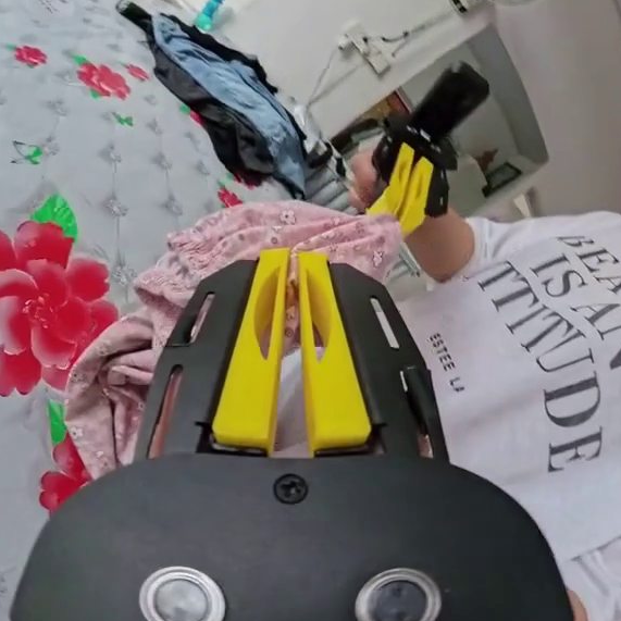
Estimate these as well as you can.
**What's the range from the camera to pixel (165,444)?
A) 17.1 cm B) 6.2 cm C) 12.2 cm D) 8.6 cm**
B

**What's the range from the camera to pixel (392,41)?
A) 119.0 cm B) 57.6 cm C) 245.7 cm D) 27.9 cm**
A

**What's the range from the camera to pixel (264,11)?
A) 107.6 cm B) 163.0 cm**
A

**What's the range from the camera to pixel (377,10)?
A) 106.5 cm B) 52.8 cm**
A

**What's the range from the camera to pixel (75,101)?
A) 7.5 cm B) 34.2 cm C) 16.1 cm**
B

